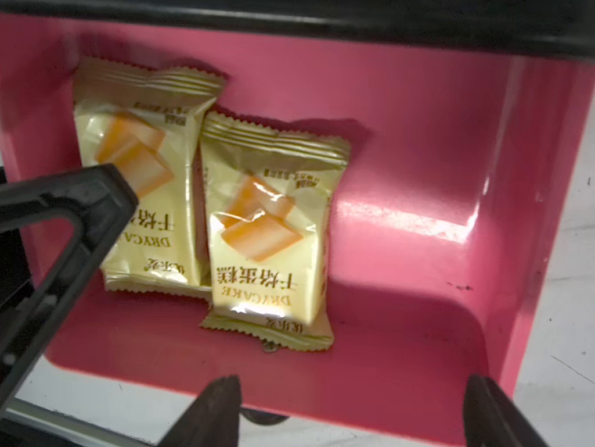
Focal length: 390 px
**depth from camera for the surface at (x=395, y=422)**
146 millimeters

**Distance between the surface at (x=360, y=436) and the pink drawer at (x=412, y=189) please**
240 millimeters

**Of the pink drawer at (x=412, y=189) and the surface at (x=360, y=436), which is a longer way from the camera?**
the surface at (x=360, y=436)

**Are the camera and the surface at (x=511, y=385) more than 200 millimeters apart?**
no

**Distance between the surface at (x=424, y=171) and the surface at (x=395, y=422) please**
85 millimeters

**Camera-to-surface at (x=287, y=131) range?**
142 millimeters

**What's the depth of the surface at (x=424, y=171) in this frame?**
136 millimeters

